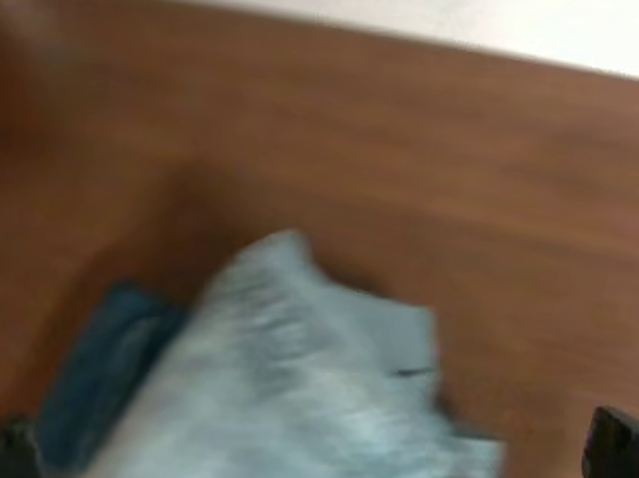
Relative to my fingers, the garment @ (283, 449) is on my left.
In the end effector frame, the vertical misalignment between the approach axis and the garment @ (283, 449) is 12.6 centimetres down.
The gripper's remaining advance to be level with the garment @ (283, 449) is 11.9 centimetres.
